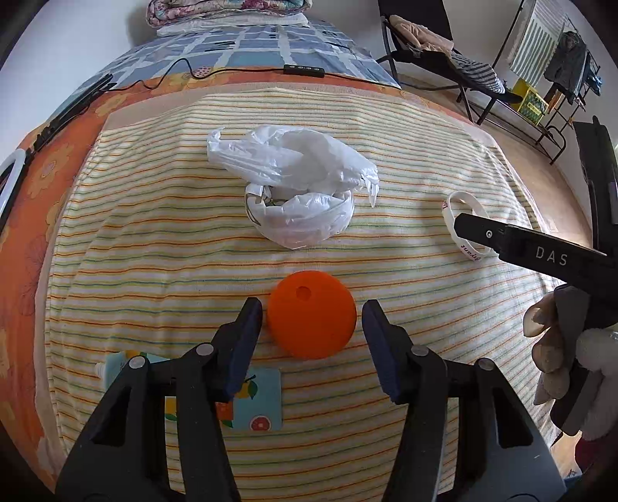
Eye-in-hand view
(1) Is the width of the orange cap above 2 centimeters?
Solution: Yes
(2) What is the distance between the crumpled white plastic bag at [297, 189] and the tube at [255, 402], measured point to point in cm? Number only.
Solution: 11.5
(3) Estimate how far from the lens the crumpled white plastic bag is. Report lengths in cm. Number only.
Solution: 12.2
(4) At what distance from the camera does the tube appear in cm? Number only.
Solution: 10.2
